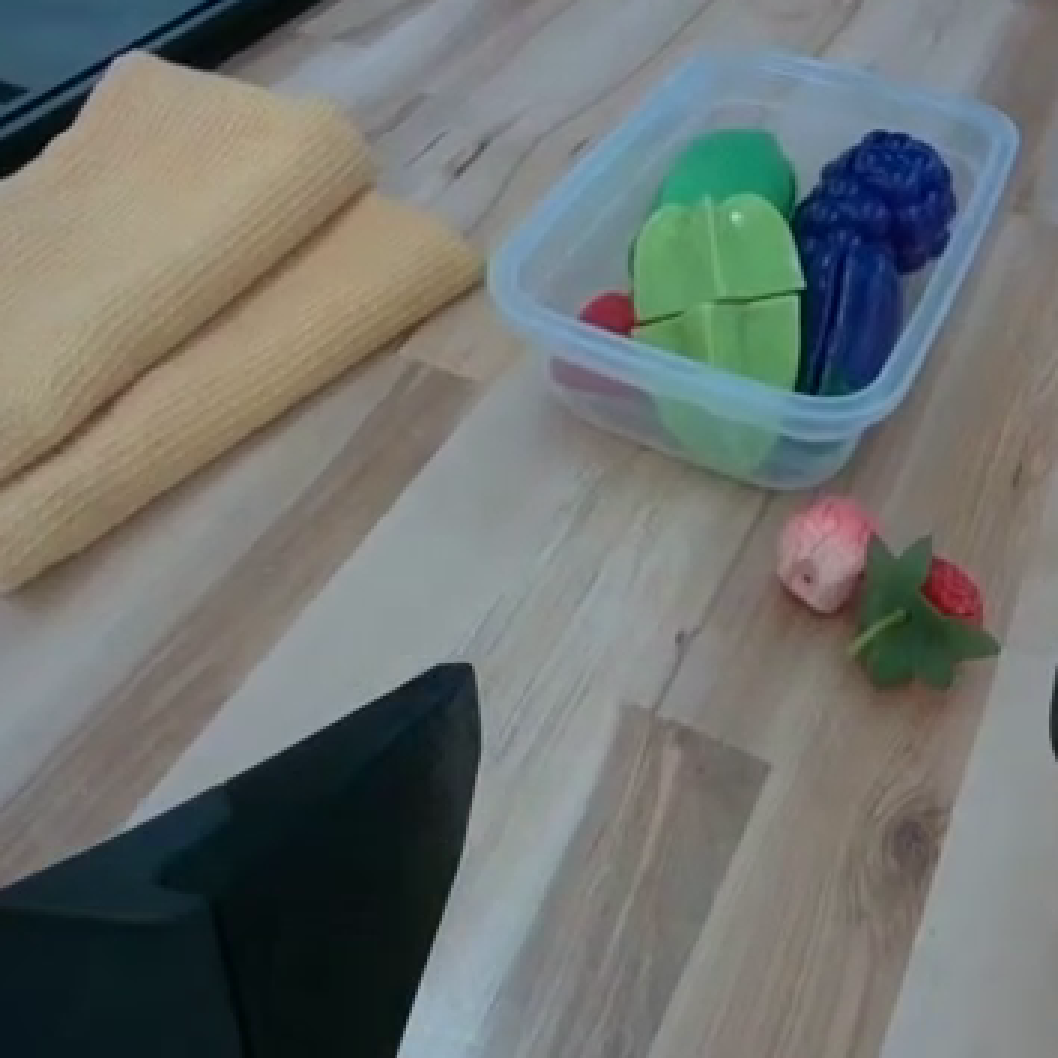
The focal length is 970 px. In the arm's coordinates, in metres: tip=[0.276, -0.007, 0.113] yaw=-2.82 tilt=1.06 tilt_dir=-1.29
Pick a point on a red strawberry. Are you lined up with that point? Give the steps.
Red strawberry: at (951, 593)
Where the gripper would land if lowered vertically: (683, 1008)
Offset right in the picture ≈ 0.064 m
Offset up in the picture ≈ 0.086 m
Picture right, in the arm's axes = (cos(yaw), sin(yaw)) = (cos(-2.82), sin(-2.82)) = (-0.949, -0.316)
Picture up, in the arm's axes = (-sin(yaw), cos(yaw)) = (0.316, -0.949)
Move = offset right * picture right + offset up * picture up = 0.064 * (-0.949, -0.316) + 0.086 * (0.316, -0.949) = (-0.034, -0.102) m
Goal = tip + move = (0.276, -0.007) + (-0.034, -0.102) = (0.242, -0.109) m
Length of the move = sqrt((-0.034)^2 + (-0.102)^2) = 0.108 m
Lined up (within 0.02 m)? 0.108 >= 0.02, so no
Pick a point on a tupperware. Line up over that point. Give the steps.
Tupperware: at (772, 434)
Where the gripper would land if lowered vertically: (683, 1008)
Offset right in the picture ≈ 0.021 m
Offset up in the picture ≈ 0.131 m
Picture right, in the arm's axes = (cos(yaw), sin(yaw)) = (cos(-2.82), sin(-2.82)) = (-0.949, -0.316)
Picture up, in the arm's axes = (-sin(yaw), cos(yaw)) = (0.316, -0.949)
Move = offset right * picture right + offset up * picture up = 0.021 * (-0.949, -0.316) + 0.131 * (0.316, -0.949) = (0.021, -0.131) m
Goal = tip + move = (0.276, -0.007) + (0.021, -0.131) = (0.297, -0.138) m
Length of the move = sqrt(0.021^2 + (-0.131)^2) = 0.133 m
Lined up before moving (within 0.02 m)? 0.133 >= 0.02, so no
